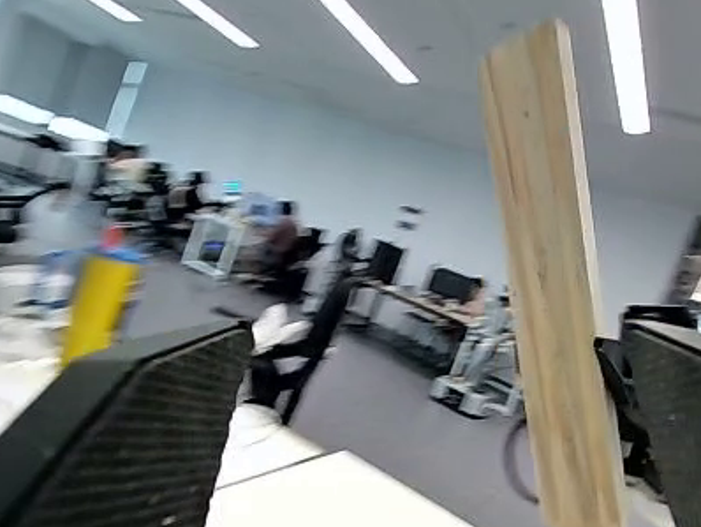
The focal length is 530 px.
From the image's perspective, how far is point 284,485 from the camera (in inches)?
29.67

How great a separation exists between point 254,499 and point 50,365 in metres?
0.439

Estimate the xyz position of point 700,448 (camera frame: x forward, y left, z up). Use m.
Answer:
(0.065, -0.047, -0.025)

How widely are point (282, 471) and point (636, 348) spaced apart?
0.780 meters

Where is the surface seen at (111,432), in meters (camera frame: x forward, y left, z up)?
(0.065, 0.027, -0.020)

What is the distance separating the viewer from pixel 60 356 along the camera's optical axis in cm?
93.6

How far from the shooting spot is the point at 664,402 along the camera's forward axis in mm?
77

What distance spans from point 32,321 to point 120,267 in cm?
27.5

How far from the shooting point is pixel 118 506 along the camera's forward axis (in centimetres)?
6.6

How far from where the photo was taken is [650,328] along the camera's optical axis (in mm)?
83

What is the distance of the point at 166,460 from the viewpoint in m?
0.075

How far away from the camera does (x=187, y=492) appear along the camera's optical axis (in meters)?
0.080

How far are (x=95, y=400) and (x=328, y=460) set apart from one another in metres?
0.865

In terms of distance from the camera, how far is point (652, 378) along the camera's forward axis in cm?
8.1

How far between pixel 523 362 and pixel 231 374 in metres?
0.238

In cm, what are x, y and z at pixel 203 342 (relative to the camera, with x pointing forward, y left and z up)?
(8.6, 2.2, -1.2)

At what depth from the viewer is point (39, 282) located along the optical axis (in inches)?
37.88
